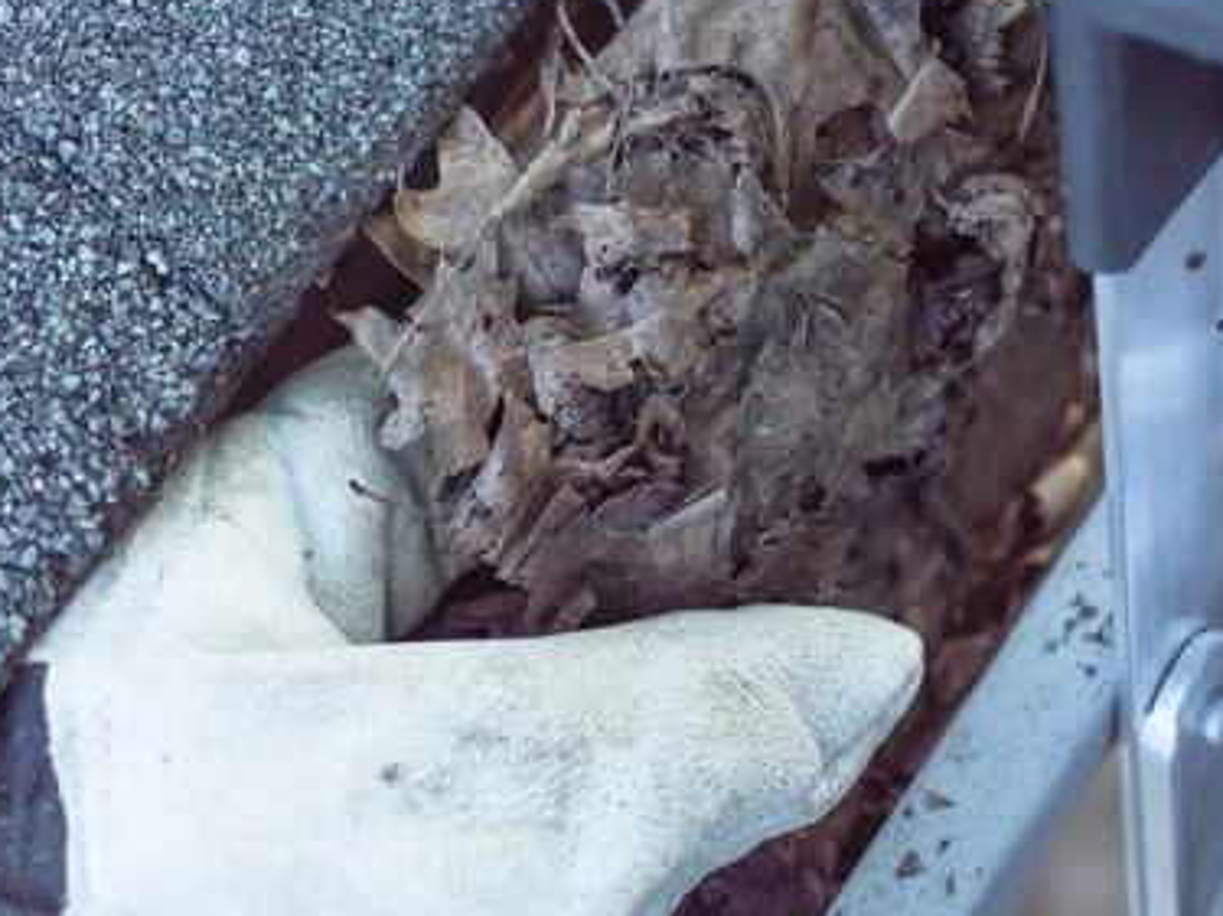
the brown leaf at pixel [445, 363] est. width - 41 mm
